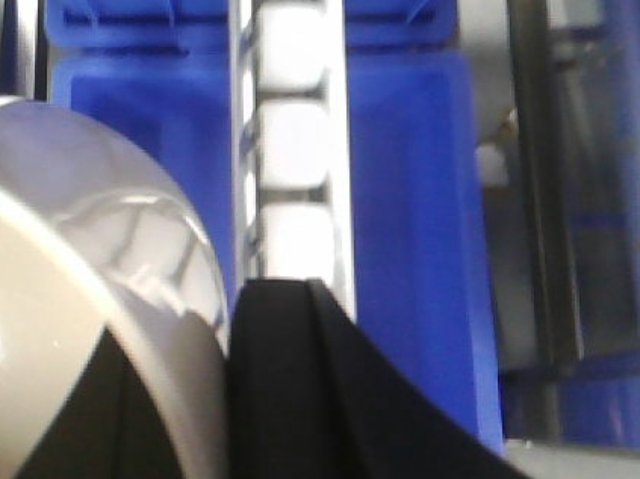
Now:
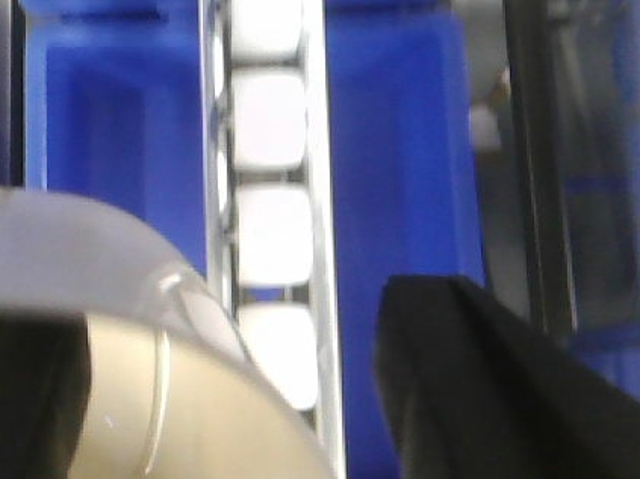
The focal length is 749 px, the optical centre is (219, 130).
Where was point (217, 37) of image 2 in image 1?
[247, 70]
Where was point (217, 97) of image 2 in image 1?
[245, 124]
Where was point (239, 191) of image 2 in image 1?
[266, 207]
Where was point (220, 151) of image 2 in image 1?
[249, 172]
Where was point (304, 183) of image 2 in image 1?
[326, 201]
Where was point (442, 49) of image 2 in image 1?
[451, 88]
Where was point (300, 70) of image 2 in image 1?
[321, 100]
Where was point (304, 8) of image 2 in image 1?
[326, 45]
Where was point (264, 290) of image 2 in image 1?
hidden
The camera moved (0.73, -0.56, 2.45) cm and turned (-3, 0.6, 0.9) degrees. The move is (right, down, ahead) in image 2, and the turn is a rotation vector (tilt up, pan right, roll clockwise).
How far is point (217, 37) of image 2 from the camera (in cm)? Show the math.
Match in image 1: (247, 70)
Lens distortion: small
Corrected for the turn = (247, 70) rotated by (3, -0.6, -0.9) degrees = (238, 30)
Parallax in x = 238 - 217 = 21 px
Pixels from centre = 238 - 219 = 19 px
Depth = (focal length · move right - pixels from centre · move ahead) / parallax = (749 · 0.73 - 19 · 2.45) / 21 = (546.77 - 46.55) / 21 = 500.22 / 21 = 23.8 cm
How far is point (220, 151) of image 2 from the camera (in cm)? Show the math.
Match in image 1: (249, 172)
Lens distortion: small
Corrected for the turn = (249, 172) rotated by (3, -0.6, -0.9) degrees = (241, 132)
Parallax in x = 241 - 220 = 21 px
Pixels from centre = 241 - 219 = 22 px
Depth = (focal length · move right - pixels from centre · move ahead) / parallax = (749 · 0.73 - 22 · 2.45) / 21 = (546.77 - 53.9) / 21 = 492.87 / 21 = 23.5 cm
